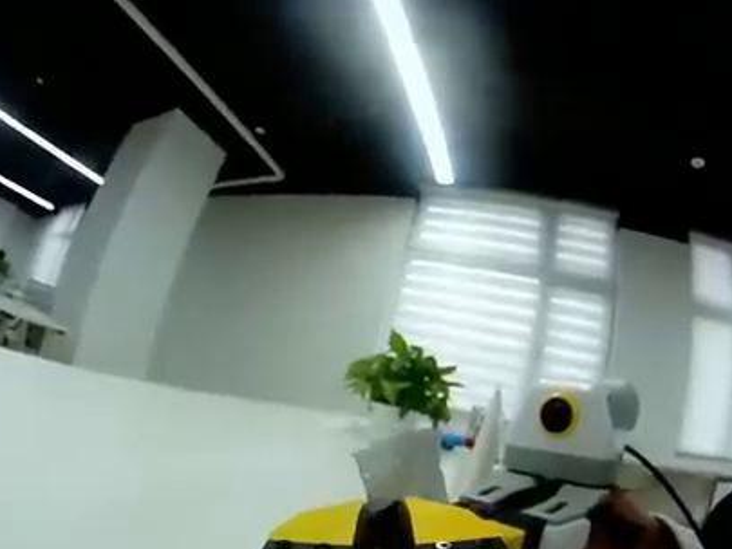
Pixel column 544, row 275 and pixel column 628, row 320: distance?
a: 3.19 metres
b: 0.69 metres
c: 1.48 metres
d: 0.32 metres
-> b
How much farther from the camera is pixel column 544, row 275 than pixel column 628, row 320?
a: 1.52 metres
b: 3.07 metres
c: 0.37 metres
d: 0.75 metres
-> c
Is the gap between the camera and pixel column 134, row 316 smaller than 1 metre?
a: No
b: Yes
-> a
